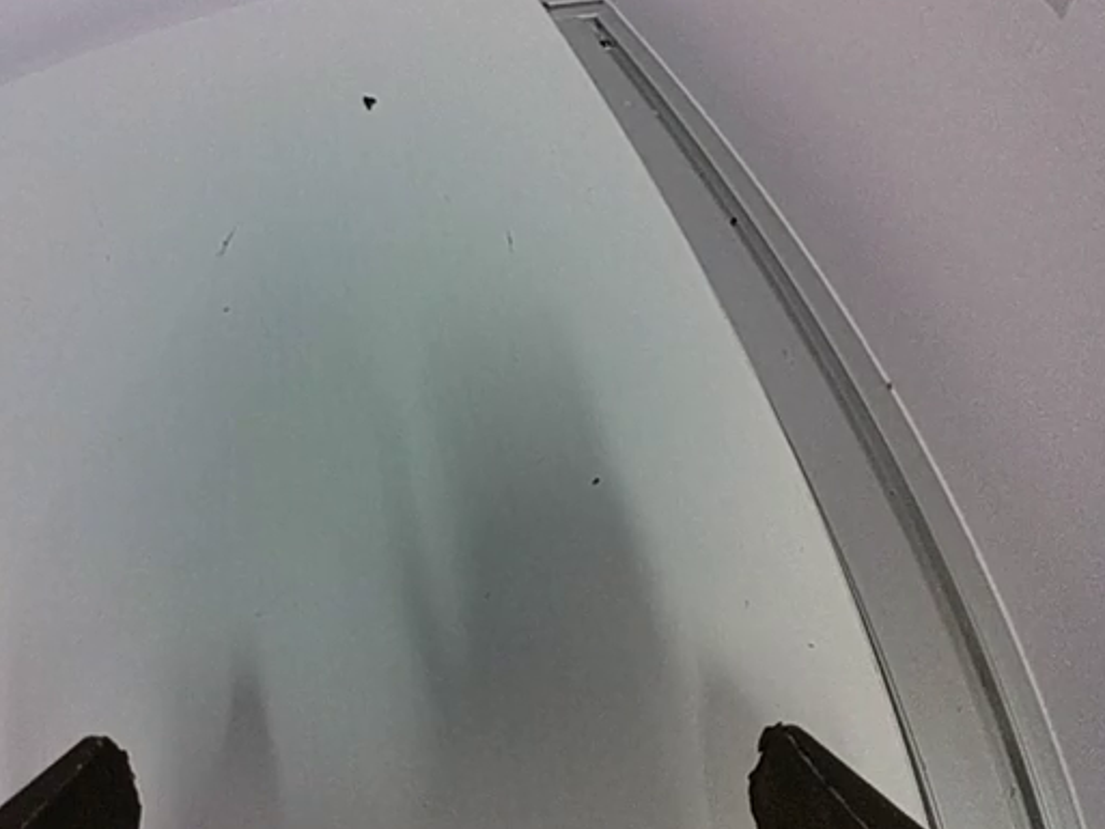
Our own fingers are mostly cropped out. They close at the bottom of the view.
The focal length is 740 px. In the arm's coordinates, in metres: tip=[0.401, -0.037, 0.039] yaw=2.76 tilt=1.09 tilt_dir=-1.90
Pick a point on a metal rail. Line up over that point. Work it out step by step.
Metal rail: pixel (849, 433)
Where the gripper would land: (464, 814)
Gap right in the image ~ 0.106 m
Gap up in the image ~ 0.086 m
Image right, in the arm's axes = (cos(yaw), sin(yaw)) = (cos(2.76), sin(2.76)) = (-0.928, 0.372)
Image up, in the arm's axes = (-sin(yaw), cos(yaw)) = (-0.372, -0.928)
Move = gap right * image right + gap up * image up = 0.106 * (-0.928, 0.372) + 0.086 * (-0.372, -0.928) = (-0.130, -0.040) m
Target = tip + move = (0.401, -0.037) + (-0.130, -0.040) = (0.271, -0.077) m
Length of the move = sqrt((-0.130)**2 + (-0.040)**2) = 0.136 m
Lined up already (within 0.02 m)? 0.136 >= 0.02, so no
